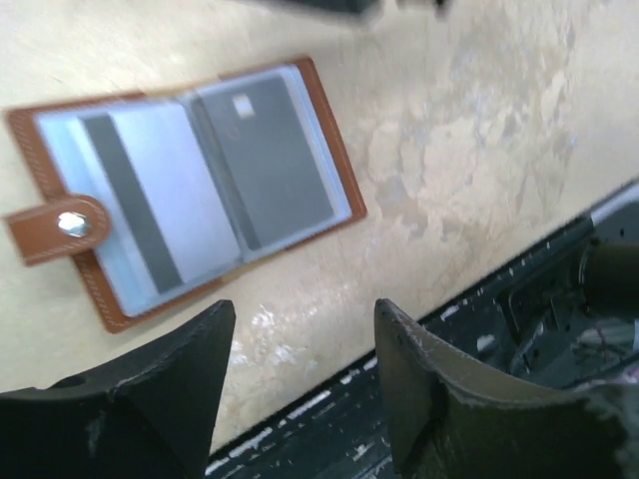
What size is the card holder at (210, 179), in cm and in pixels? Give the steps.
True size ≈ 16.6 cm
Opposite edges: (15, 238), (336, 126)
Size in pixels = √((336 − 15)² + (238 − 126)²) = 340 px
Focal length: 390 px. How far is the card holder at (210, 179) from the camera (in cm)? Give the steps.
Depth = focal length × true size / size in pixels = 390 × 16.6 / 340 = 19.0 cm
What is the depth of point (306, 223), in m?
0.223
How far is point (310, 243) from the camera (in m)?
0.236
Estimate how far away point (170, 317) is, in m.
0.204
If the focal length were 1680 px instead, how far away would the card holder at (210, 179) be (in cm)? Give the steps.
Depth = focal length × true size / size in pixels = 1680 × 16.6 / 340 = 82.0 cm
